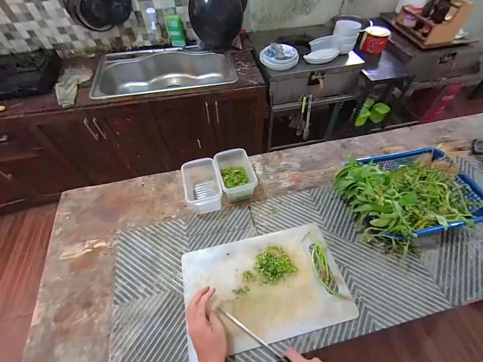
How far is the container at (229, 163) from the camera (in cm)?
74.5
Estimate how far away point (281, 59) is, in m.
1.334
